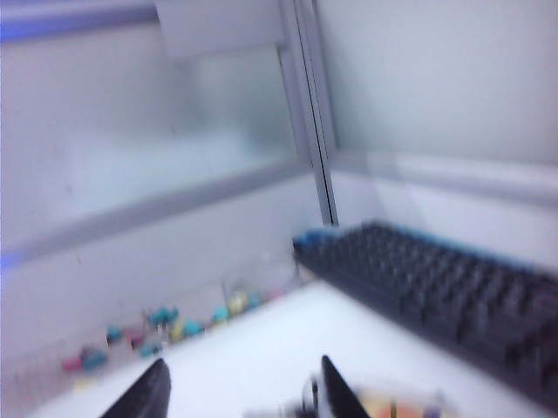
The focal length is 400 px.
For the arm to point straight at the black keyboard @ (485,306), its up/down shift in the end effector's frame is 154 mm down.
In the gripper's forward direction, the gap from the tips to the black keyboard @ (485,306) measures 173 mm.
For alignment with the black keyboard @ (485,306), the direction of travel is right.
